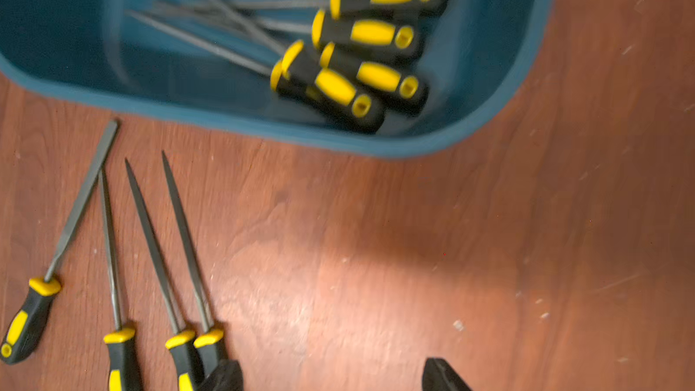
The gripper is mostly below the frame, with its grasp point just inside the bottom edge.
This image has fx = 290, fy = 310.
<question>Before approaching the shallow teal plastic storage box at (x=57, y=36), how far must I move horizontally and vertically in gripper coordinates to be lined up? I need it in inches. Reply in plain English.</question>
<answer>The in-plane displacement from the gripper axis to the shallow teal plastic storage box at (x=57, y=36) amounts to 6.3 inches to the left and 3.8 inches up.</answer>
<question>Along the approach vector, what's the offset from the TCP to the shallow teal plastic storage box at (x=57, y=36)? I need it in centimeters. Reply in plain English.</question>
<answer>The forward distance from the fingertips along the approach axis to the shallow teal plastic storage box at (x=57, y=36) is 12.6 centimeters.</answer>
